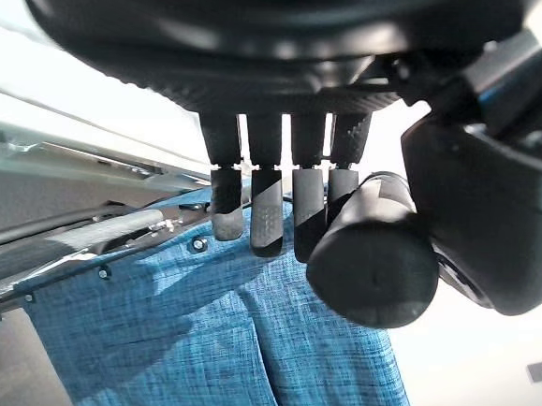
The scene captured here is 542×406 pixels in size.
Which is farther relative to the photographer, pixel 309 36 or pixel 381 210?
pixel 381 210

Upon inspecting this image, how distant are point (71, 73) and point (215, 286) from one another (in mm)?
234

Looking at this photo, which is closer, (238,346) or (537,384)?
(238,346)

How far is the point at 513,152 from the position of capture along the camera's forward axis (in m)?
0.046

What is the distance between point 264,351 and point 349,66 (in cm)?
28.5

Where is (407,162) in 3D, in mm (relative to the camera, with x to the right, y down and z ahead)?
(35, -10, 70)

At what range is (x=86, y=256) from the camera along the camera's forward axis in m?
0.270

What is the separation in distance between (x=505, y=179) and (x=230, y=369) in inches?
12.33

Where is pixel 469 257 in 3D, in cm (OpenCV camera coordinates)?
(4.6, 1.3, 6.3)

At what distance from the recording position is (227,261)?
301mm

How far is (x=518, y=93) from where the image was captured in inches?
1.87

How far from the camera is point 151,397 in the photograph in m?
0.334

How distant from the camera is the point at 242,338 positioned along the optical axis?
0.291 meters

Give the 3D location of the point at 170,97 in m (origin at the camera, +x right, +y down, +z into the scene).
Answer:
(-0.027, -0.028, 0.080)

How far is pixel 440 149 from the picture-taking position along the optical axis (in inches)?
2.28

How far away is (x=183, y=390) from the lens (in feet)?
1.042

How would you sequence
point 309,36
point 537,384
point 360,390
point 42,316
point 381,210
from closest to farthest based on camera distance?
1. point 309,36
2. point 381,210
3. point 360,390
4. point 42,316
5. point 537,384

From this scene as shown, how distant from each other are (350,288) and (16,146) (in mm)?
318

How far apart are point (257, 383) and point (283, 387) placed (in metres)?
0.026

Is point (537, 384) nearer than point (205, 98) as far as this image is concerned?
No

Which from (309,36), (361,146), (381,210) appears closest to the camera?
(309,36)

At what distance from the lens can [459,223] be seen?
0.201 feet

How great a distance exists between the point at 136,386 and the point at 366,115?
39.2 centimetres
